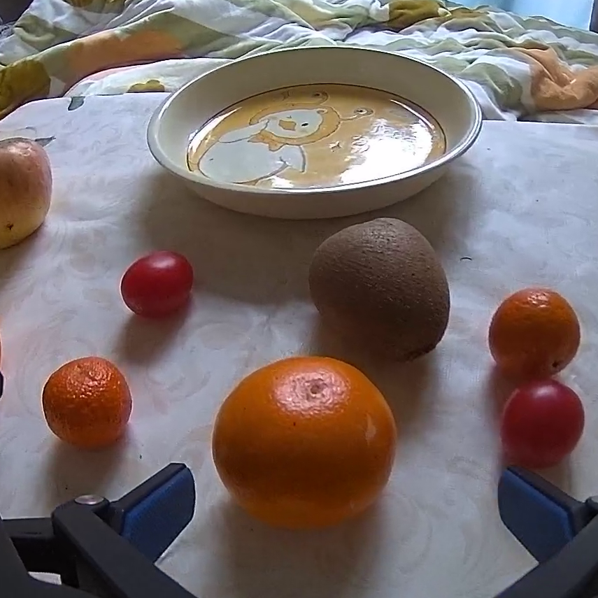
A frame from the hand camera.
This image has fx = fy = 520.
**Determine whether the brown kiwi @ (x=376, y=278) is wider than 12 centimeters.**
No.

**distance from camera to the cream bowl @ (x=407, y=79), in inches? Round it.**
13 inches.

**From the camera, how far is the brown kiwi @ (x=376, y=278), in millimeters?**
194 millimeters.

